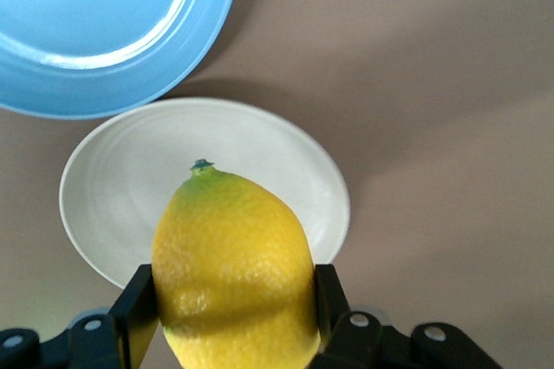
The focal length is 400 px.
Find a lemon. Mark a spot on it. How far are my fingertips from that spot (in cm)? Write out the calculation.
Where the fingertips would meet: at (237, 279), depth ≈ 16.4 cm
Lemon: at (232, 265), depth ≈ 13.5 cm
Ahead = object depth - fingertip depth = 13.5 - 16.4 = -2.9 cm
Right of the fingertips ≈ 0.0 cm
Down from the fingertips ≈ -1.5 cm
Straight-line distance = sqrt(ahead^2 + right^2 + down^2) = sqrt((-2.9)^2 + 0.0^2 + (-1.5)^2) = 3.3 cm
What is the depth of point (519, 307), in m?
0.363
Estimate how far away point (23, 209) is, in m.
0.306
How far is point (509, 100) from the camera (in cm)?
25.7
